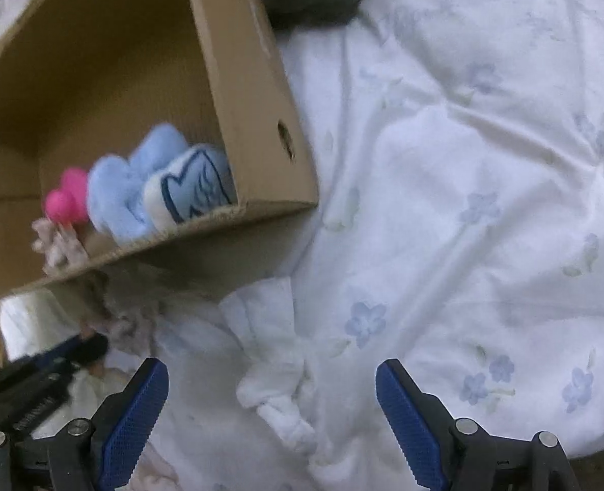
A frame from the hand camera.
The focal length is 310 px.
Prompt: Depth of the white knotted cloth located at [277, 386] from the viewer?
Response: 5.0 in.

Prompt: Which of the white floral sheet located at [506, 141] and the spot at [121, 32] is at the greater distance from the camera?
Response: The spot at [121, 32].

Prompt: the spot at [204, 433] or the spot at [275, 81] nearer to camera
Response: The spot at [275, 81].

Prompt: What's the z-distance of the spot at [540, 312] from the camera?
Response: 4.8 in.

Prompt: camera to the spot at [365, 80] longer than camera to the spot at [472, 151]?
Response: Yes.

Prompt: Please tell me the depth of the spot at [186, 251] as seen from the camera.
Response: 7.4 in.

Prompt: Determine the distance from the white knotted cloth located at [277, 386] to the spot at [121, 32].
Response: 10.5 in.

